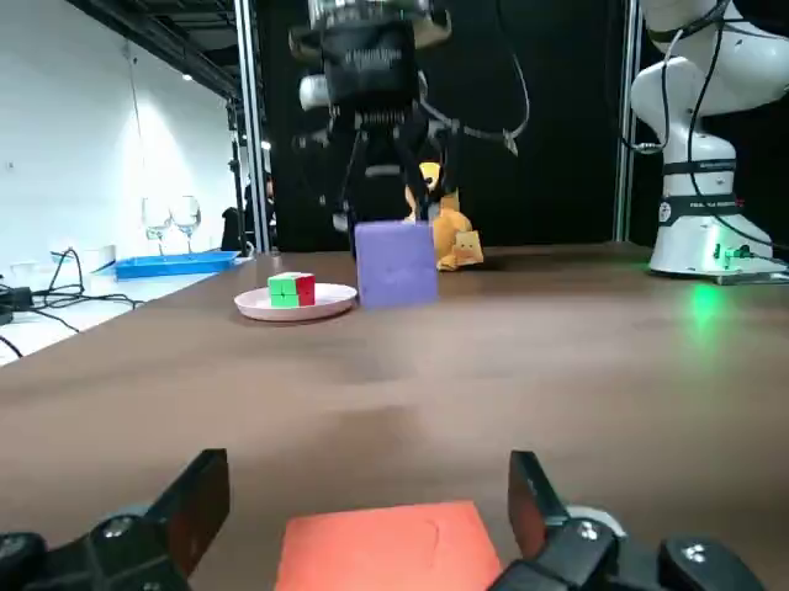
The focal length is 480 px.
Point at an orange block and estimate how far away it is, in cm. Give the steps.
Pixel: (417, 547)
Opposite edges: (284, 546), (492, 546)
Size in the image = 492 - 284 = 208 px
Real size ~ 6.2 cm
Depth = focal length * real size / size in the image = 480 * 6.2 / 208 = 14.3 cm
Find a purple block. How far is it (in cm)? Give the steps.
Pixel: (396, 255)
Opposite edges: (394, 222), (399, 305)
Size in the image = sqrt((399 - 394)**2 + (305 - 222)**2) = 83 px
Real size ~ 6.0 cm
Depth = focal length * real size / size in the image = 480 * 6.0 / 83 = 34.7 cm
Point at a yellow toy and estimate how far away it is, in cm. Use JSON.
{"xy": [459, 246], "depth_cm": 103.1}
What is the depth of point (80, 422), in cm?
36.9
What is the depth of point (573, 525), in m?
0.10
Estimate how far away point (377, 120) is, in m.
0.40
